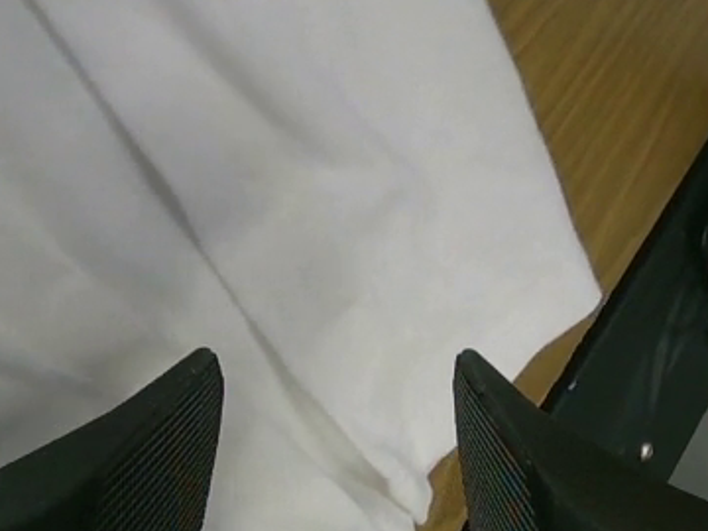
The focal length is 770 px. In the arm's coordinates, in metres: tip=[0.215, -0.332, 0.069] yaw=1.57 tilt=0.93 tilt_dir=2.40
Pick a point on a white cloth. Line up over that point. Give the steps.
White cloth: at (126, 75)
Going straight down, the gripper lands at: (200, 309)
Gap right in the image ≈ -0.015 m
Gap up in the image ≈ 0.054 m
Image right, in the arm's axes = (cos(yaw), sin(yaw)) = (cos(1.57), sin(1.57)) = (0.001, 1.000)
Image up, in the arm's axes = (-sin(yaw), cos(yaw)) = (-1.000, 0.001)
Move = gap right × image right + gap up × image up = -0.015 × (0.001, 1.000) + 0.054 × (-1.000, 0.001) = (-0.054, -0.015) m
Target = tip + move = (0.215, -0.332) + (-0.054, -0.015) = (0.161, -0.347) m
Distance to move = √((-0.054)² + (-0.015)²) = 0.056 m
Lined up before moving (within 0.02 m)? 0.056 ≥ 0.02, so no
